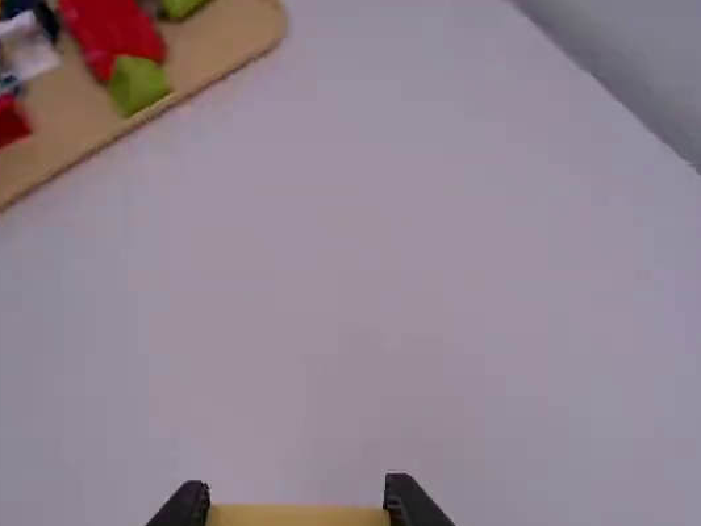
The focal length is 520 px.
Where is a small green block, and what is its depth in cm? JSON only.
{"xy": [138, 82], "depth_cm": 37.4}
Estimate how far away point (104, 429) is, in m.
0.326
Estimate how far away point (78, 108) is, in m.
0.400
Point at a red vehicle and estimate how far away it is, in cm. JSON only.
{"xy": [119, 28], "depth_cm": 38.8}
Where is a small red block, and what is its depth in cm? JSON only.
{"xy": [0, 121], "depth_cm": 37.7}
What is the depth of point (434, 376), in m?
0.322
